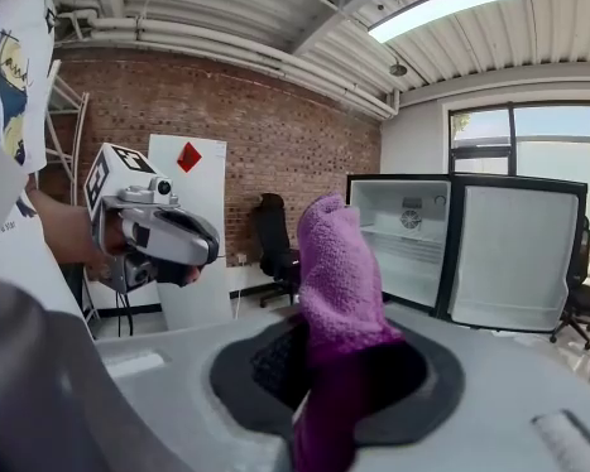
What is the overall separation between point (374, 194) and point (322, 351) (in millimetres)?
769

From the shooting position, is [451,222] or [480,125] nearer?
[451,222]

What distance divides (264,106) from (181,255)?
209.5 cm

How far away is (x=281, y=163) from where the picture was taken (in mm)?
1988

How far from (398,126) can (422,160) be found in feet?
2.282

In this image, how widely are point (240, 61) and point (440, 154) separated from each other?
8.408 ft

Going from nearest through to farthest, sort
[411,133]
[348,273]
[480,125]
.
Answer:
[348,273] < [480,125] < [411,133]

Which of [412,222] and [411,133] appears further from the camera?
[411,133]

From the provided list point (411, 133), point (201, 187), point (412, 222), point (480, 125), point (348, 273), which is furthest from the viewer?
point (411, 133)

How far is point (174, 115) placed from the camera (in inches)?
55.87

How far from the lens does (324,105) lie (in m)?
2.022

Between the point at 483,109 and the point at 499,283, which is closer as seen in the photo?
the point at 499,283

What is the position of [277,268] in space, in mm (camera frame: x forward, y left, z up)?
(1665, 155, -278)

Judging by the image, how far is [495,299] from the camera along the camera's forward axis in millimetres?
323

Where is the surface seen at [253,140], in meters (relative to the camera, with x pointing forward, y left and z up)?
(1.797, 0.451, 0.946)

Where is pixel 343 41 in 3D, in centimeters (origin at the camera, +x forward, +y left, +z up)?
(127.4, -36.9, 193.6)

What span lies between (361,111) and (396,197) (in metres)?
2.289

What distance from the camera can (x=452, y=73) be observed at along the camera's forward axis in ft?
4.095

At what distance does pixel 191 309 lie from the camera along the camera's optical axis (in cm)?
133.1

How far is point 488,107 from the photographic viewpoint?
1.255 m

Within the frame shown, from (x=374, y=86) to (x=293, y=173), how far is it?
1734 mm

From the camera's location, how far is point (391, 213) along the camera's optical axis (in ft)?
2.410

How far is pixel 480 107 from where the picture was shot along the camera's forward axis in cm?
133.2
